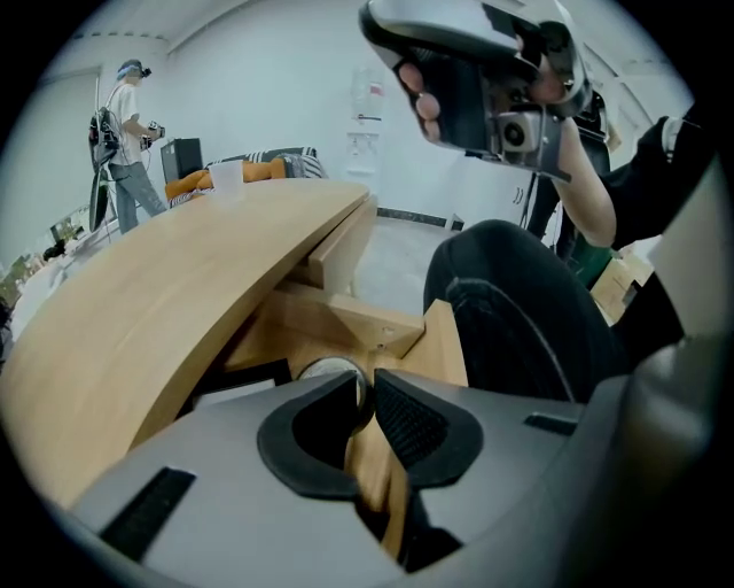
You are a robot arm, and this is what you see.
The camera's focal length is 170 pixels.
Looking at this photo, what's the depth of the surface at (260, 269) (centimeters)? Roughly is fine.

It's roughly 11 cm from the lens.

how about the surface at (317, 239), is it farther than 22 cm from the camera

nope

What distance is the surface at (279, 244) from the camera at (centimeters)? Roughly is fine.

It's roughly 14 cm from the lens.

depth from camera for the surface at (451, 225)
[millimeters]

That's 1556 mm.

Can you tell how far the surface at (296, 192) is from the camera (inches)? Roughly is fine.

13 in or so.

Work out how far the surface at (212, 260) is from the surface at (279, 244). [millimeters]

Best guess: 57 mm.

